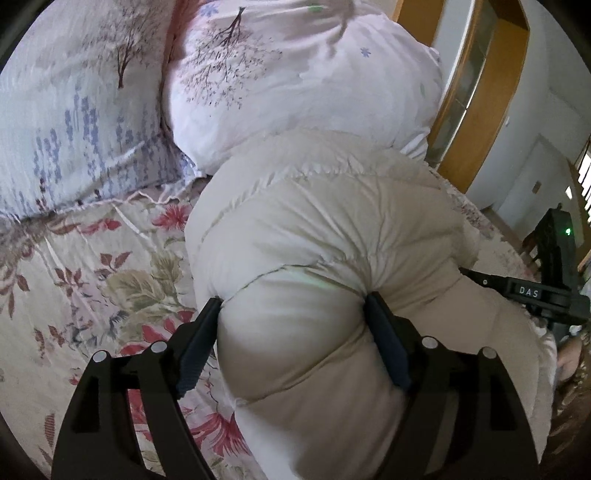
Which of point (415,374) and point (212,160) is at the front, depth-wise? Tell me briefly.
It's point (415,374).
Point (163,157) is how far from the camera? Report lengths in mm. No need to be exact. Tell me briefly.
230 millimetres from the camera.
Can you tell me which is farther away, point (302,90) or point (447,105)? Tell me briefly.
I'd go with point (447,105).
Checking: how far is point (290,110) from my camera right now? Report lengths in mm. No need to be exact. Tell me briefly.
Point (290,110) sits about 234 millimetres away.
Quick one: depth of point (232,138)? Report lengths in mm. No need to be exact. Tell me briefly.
I'd say 231 millimetres.
